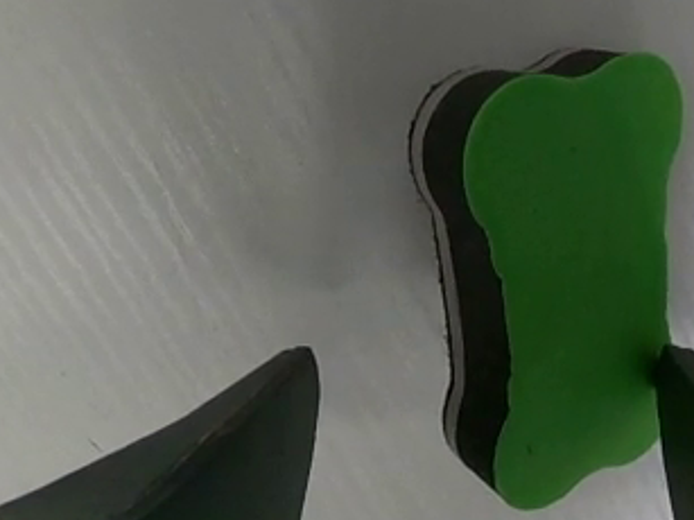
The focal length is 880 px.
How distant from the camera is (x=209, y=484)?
98mm

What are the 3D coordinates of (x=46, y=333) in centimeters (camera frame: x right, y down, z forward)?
(-5.8, 1.4, 18.4)

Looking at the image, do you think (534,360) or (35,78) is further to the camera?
(35,78)

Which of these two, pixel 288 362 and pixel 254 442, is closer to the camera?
pixel 254 442

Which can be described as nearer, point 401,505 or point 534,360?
point 534,360

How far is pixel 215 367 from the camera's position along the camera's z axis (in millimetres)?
180

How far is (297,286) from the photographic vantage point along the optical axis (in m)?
0.169

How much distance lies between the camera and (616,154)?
0.431ft

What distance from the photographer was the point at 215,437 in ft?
0.346

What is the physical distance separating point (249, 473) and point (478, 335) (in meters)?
0.043

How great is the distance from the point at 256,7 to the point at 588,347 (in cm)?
7.8

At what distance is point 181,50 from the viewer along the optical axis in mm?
155

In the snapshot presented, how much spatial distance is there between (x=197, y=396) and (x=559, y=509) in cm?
7.7

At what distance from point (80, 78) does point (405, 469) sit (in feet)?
0.315

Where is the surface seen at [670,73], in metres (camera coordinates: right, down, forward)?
(0.051, -0.029, 0.132)

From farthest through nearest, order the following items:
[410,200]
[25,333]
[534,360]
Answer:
[25,333]
[410,200]
[534,360]

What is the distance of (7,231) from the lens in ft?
0.578

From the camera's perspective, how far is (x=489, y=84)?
0.128m

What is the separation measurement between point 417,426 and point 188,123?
7.2 cm

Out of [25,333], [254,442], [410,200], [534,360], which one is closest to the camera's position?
[254,442]

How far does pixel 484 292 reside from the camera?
0.134 metres

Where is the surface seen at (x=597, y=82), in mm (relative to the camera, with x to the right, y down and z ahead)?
(37, -27, 128)
